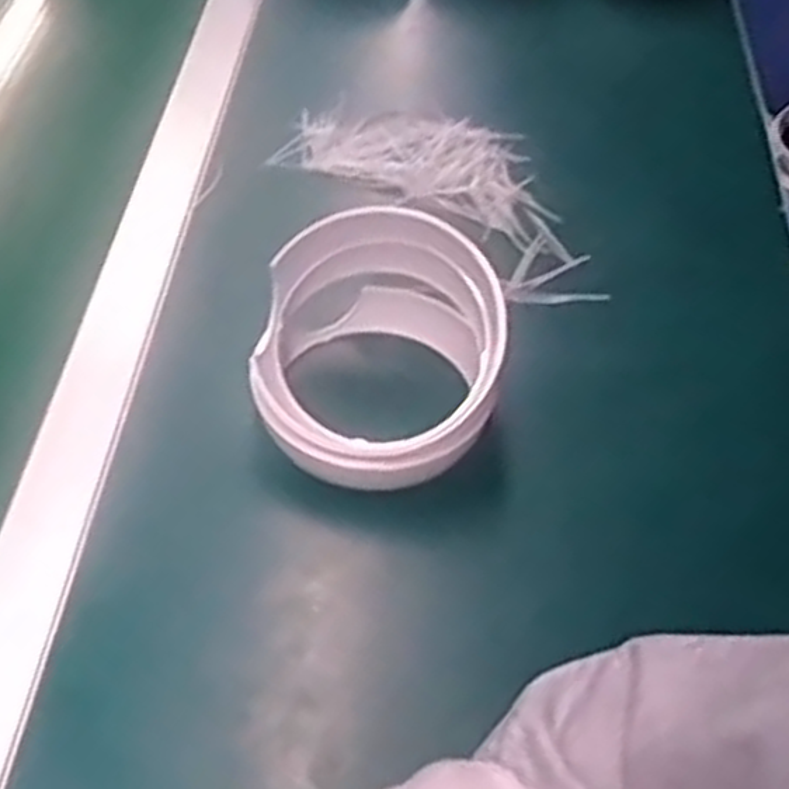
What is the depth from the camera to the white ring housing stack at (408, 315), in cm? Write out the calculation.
Edges: (378, 206), (378, 490)
Actual size across the line of sight ≈ 13.8 cm
Size in pixels = 490 - 206 = 284 px
Focal length ≈ 1090 px
Distance = focal length * actual size / size in pixels = 1090 * 13.8 / 284 = 53.0 cm
